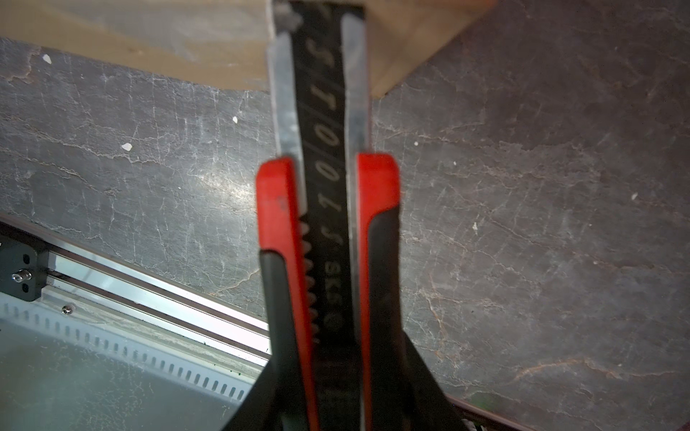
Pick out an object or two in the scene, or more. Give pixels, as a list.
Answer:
- knife (324,187)

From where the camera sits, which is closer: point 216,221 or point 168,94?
point 168,94

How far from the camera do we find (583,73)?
189 millimetres

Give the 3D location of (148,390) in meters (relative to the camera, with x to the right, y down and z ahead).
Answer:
(-0.240, 0.212, 0.303)

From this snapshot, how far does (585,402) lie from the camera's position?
295 mm

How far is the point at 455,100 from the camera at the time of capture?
0.20m

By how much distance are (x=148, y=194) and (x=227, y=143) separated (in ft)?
0.30

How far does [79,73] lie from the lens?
198 millimetres

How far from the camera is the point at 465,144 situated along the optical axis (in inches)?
8.17

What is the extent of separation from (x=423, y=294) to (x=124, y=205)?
1.008ft

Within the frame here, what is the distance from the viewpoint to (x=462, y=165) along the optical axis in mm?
213

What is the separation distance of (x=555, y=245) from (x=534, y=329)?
9.5 cm

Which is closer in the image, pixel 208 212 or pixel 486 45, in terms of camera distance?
pixel 486 45

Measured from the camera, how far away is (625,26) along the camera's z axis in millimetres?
179

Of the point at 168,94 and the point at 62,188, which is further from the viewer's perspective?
the point at 62,188

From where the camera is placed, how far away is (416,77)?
192 millimetres

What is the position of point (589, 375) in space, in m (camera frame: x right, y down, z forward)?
(0.290, 0.182, 0.282)
